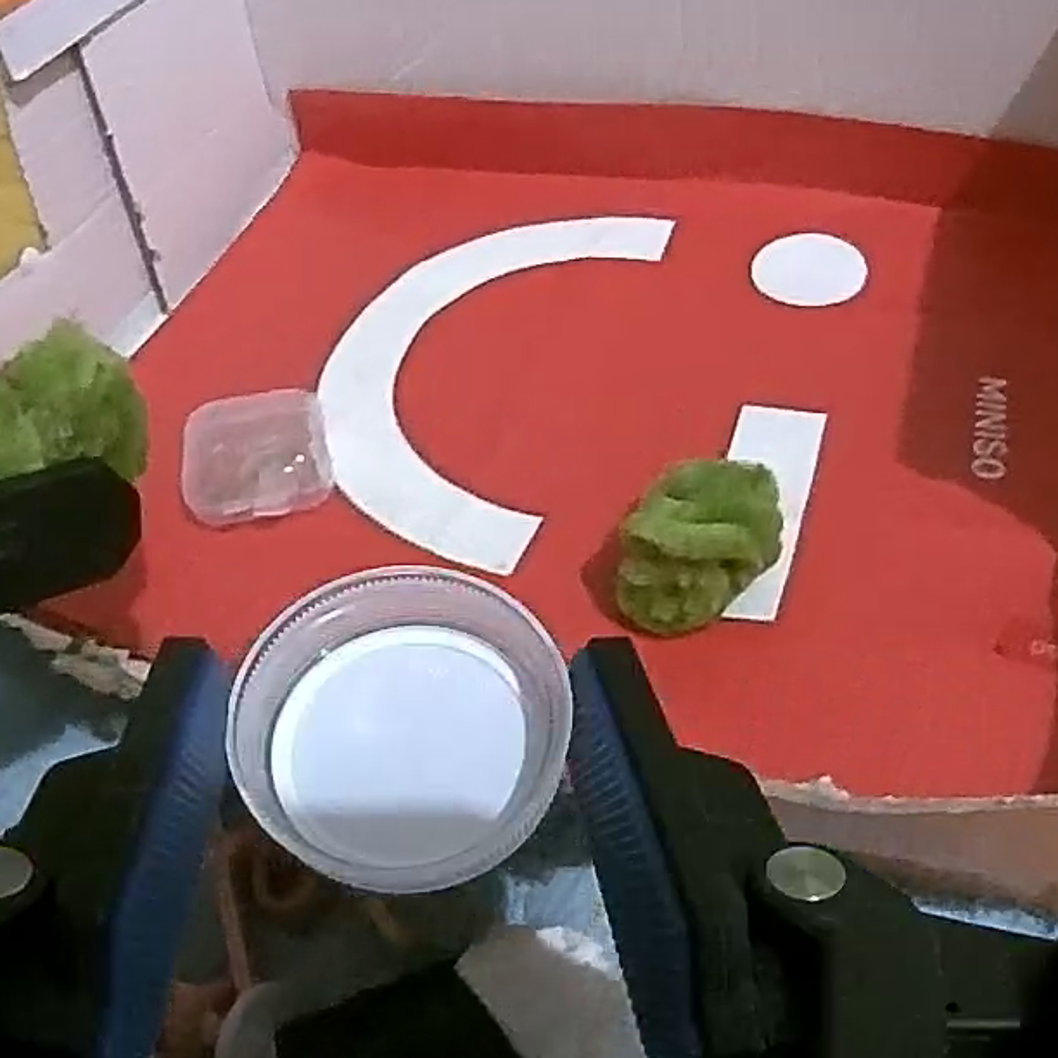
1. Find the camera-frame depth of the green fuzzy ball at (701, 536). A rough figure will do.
Estimated at 7 in.
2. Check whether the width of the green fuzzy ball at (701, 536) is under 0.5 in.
No.
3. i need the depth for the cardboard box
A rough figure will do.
About 9 in from the camera.
